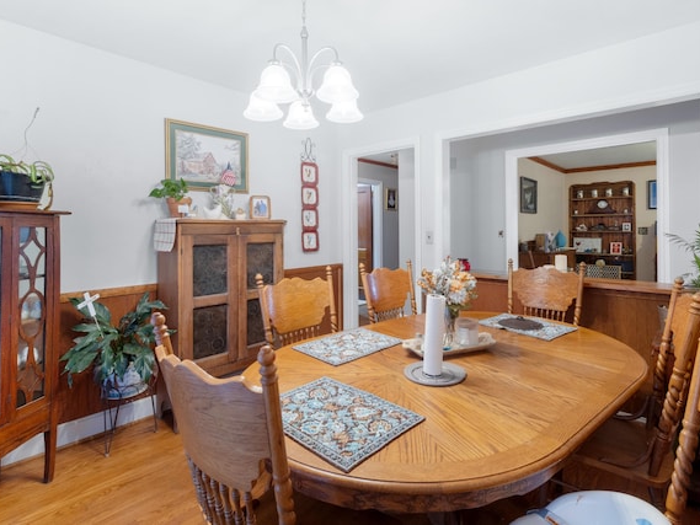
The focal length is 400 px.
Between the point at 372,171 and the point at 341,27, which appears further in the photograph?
the point at 372,171

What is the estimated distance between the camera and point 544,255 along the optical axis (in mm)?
5361

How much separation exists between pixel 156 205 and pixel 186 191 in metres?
0.24

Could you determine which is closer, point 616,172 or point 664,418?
point 664,418

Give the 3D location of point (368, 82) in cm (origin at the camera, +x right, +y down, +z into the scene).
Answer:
(14, -137, 304)

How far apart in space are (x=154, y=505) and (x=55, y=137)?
6.79ft

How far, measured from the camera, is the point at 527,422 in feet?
3.33

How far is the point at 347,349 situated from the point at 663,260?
3031mm

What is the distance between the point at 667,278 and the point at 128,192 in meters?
4.10

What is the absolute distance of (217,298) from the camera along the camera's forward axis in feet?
8.88

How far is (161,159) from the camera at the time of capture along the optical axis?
110 inches

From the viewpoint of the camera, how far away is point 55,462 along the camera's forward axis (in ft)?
7.41

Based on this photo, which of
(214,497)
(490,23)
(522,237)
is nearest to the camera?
(214,497)

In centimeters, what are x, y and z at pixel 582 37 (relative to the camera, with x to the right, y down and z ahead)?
(137, -133, 232)

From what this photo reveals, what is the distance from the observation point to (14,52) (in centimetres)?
221

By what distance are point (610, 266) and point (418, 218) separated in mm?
5056

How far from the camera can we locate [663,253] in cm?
319

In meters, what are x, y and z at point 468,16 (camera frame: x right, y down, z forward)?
(0.63, -1.30, 2.10)

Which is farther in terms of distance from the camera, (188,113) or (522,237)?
(522,237)

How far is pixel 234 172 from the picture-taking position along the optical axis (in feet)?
10.5

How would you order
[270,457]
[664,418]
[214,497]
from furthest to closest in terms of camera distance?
[664,418] > [214,497] > [270,457]

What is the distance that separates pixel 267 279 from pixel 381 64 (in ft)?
5.62

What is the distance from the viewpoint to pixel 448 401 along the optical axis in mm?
1145
